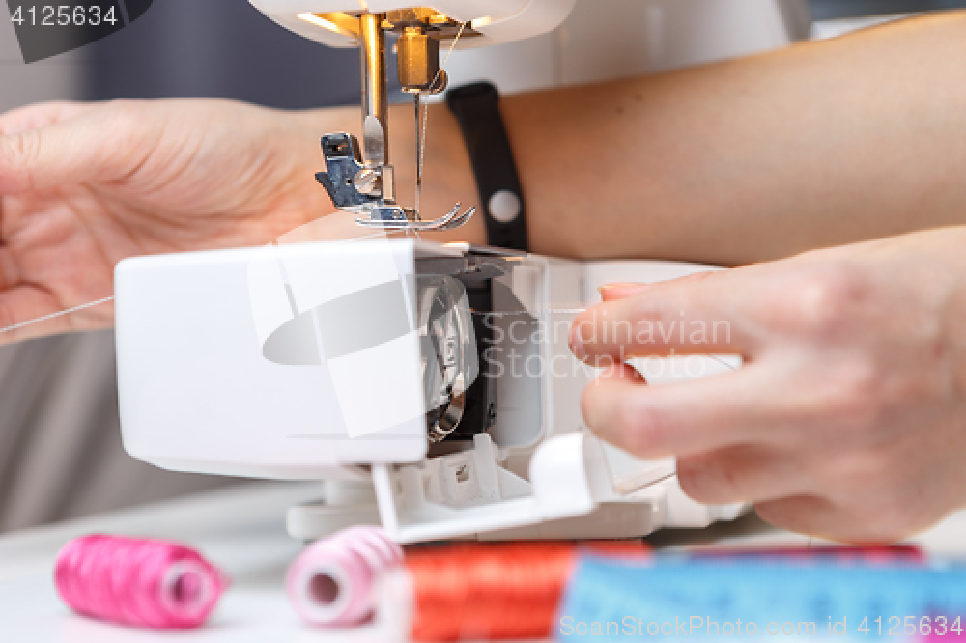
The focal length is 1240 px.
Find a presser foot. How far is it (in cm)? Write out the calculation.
Position in the image: (410, 221)
Endpoints: (356, 219), (476, 211)
Apparent size = sqrt((476 - 356)^2 + (219 - 211)^2) = 120 px
Physical size ≈ 3.1 cm
Distance from the camera = focal length * physical size / apparent size = 1240 * 3.1 / 120 = 32.0 cm
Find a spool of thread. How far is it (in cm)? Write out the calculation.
Position in the image: (487, 587)
Endpoints: (381, 609), (648, 557)
Apparent size = sqrt((648 - 381)^2 + (609 - 557)^2) = 272 px
Physical size ≈ 5.3 cm
Distance from the camera = focal length * physical size / apparent size = 1240 * 5.3 / 272 = 24.2 cm
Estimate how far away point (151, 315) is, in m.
0.290
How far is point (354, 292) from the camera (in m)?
0.274
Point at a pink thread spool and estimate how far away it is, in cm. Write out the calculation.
Position in the image: (138, 582)
Endpoints: (56, 568), (221, 593)
Apparent size = sqrt((221 - 56)^2 + (593 - 568)^2) = 167 px
Physical size ≈ 3.6 cm
Distance from the camera = focal length * physical size / apparent size = 1240 * 3.6 / 167 = 26.7 cm
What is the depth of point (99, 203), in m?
0.450
